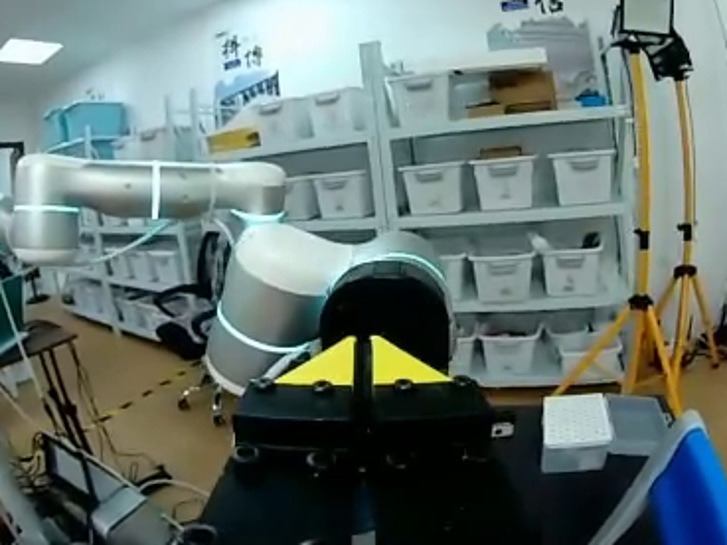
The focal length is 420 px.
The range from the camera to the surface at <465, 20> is 1.99m.
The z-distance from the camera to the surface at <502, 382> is 1.95m.
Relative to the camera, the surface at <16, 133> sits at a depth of 3.89m.
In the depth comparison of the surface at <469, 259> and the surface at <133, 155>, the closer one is the surface at <469, 259>.
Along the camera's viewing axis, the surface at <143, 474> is 1.55m out.
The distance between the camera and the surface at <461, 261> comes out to 1.88m.
